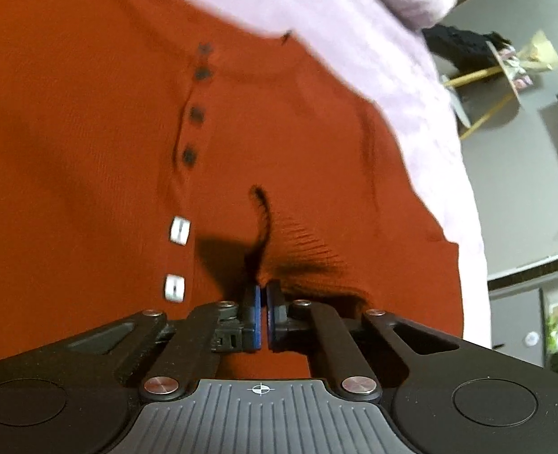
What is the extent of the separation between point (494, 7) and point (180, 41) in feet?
9.85

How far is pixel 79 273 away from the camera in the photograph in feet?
0.40

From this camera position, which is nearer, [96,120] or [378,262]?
[96,120]

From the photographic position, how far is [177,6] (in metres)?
0.21

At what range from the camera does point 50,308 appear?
4.33 inches

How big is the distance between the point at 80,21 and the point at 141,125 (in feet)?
0.28

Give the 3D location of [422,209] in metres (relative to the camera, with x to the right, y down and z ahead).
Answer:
(0.162, -0.018, 0.355)

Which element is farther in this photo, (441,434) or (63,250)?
(63,250)

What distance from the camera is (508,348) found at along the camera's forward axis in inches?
44.17

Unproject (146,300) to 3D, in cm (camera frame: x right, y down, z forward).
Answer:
(-6.0, 3.4, 14.2)

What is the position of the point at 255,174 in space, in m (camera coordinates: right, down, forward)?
(-0.015, -0.033, 0.211)

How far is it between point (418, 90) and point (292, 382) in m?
0.59

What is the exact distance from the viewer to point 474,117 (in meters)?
1.88

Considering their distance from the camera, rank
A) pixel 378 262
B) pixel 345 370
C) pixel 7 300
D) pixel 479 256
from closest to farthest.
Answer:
pixel 345 370
pixel 7 300
pixel 378 262
pixel 479 256

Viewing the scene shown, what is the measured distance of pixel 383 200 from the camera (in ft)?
1.00

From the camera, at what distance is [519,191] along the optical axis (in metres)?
1.58

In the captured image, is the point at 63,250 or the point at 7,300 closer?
the point at 7,300

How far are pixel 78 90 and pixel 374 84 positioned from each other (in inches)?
14.55

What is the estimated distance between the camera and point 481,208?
1.78m

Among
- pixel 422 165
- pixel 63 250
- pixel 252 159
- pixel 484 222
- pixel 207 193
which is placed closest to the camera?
pixel 63 250

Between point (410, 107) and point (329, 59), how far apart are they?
7.32 inches

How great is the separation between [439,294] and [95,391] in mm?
328

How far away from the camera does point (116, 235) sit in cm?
14.0
